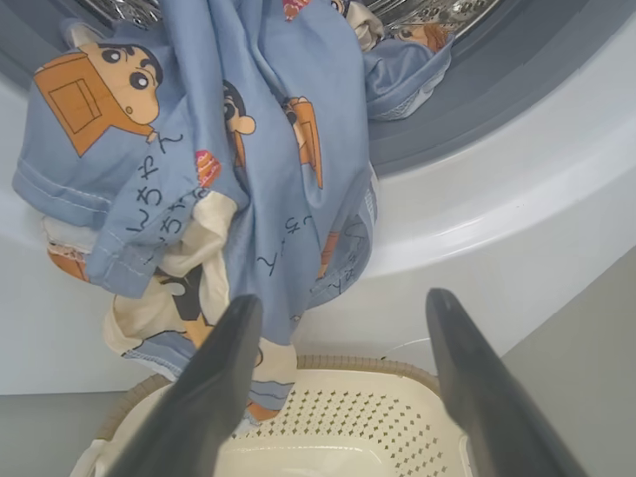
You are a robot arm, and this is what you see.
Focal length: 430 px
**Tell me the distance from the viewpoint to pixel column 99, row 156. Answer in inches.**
7.4 inches

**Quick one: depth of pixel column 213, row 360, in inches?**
3.2 inches

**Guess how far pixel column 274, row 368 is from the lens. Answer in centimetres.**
26.1 centimetres

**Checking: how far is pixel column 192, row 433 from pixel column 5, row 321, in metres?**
0.314 metres

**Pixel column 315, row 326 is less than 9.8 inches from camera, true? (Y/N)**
N

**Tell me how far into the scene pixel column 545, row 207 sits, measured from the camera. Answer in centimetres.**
27.5 centimetres

